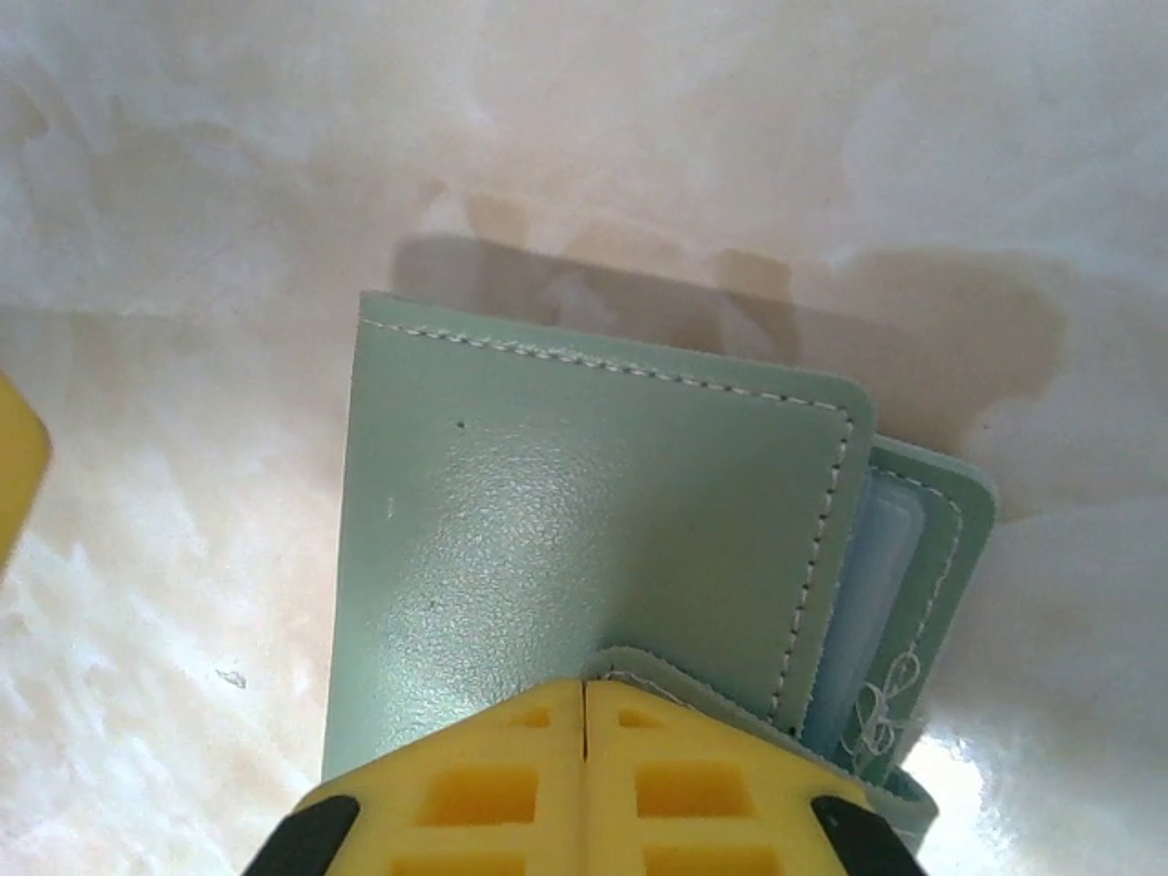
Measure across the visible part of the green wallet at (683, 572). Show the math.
True size: about 7.9 cm
Opposite edges: (342, 534), (955, 603)
Apparent size = sqrt((955 - 342)^2 + (603 - 534)^2) = 617 px
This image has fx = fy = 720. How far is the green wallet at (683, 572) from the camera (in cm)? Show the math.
Depth = focal length * true size / apparent size = 720 * 7.9 / 617 = 9.2 cm
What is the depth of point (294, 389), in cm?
11.8
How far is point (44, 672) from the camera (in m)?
0.162
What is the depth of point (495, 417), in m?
0.090
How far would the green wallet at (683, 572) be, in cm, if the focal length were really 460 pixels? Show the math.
Depth = focal length * true size / apparent size = 460 * 7.9 / 617 = 5.9 cm
